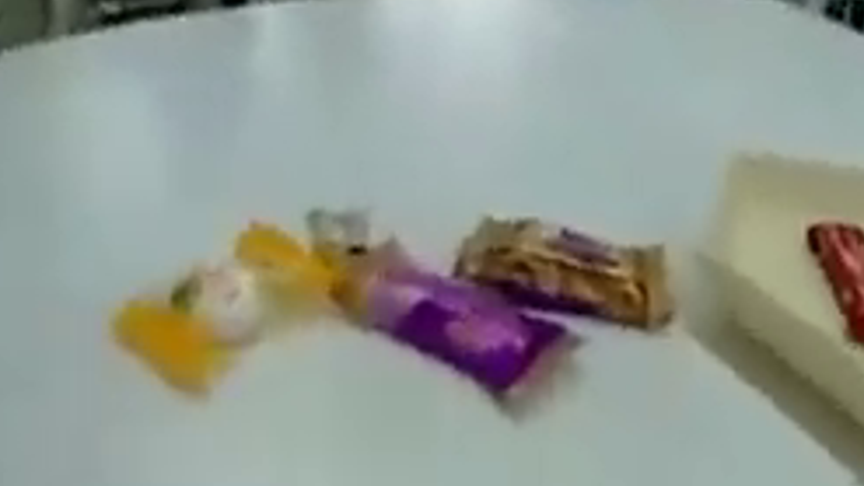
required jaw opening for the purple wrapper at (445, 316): 29 millimetres
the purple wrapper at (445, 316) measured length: 72 millimetres
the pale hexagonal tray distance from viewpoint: 319 millimetres
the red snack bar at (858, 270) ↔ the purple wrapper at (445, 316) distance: 194 millimetres
